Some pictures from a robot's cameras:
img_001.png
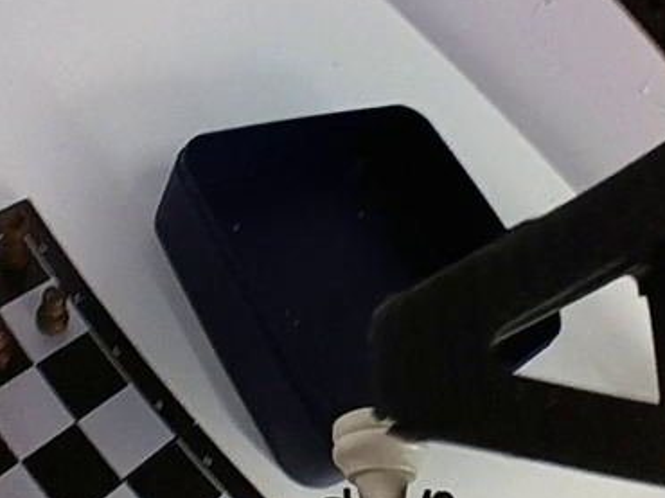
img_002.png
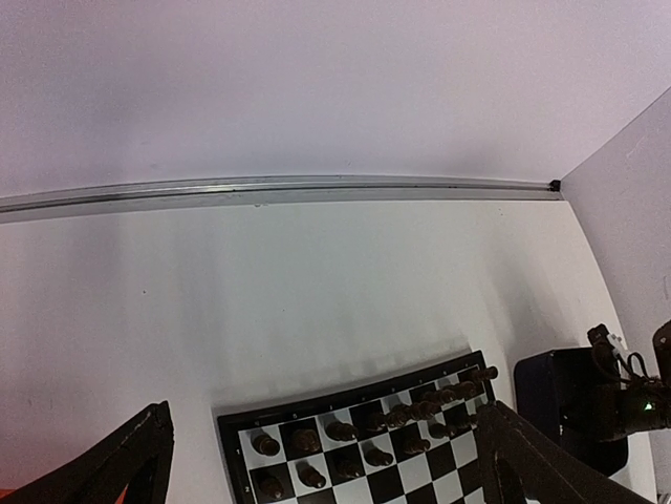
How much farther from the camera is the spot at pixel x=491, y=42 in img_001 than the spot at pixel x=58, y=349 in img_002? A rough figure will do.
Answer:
330 mm
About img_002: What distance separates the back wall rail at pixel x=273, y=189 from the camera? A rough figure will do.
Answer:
~394 mm
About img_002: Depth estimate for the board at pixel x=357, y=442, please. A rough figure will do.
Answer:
~272 mm
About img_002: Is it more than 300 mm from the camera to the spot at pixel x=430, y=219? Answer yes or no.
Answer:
yes
